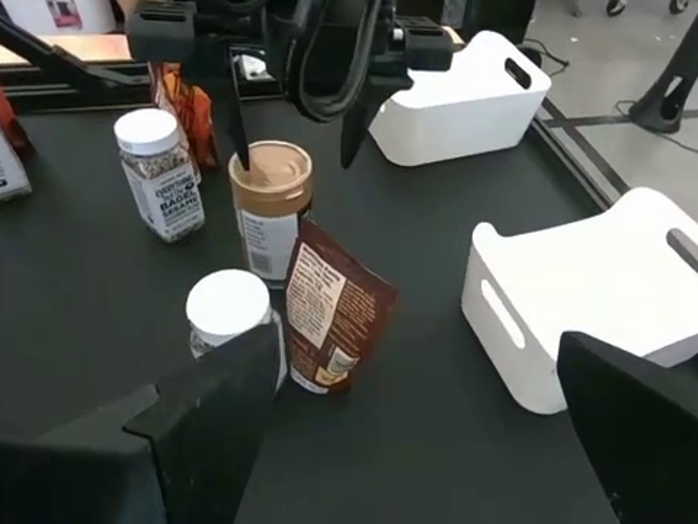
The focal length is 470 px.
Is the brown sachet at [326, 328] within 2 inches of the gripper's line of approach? No
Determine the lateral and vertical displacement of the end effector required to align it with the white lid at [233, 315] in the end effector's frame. Left by 0.090 metres; down by 0.061 metres
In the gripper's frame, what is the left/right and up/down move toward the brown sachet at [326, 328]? Left by 0.045 metres; down by 0.090 metres
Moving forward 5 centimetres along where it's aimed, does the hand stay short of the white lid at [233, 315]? Yes
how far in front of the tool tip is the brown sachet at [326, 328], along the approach 0.176 metres
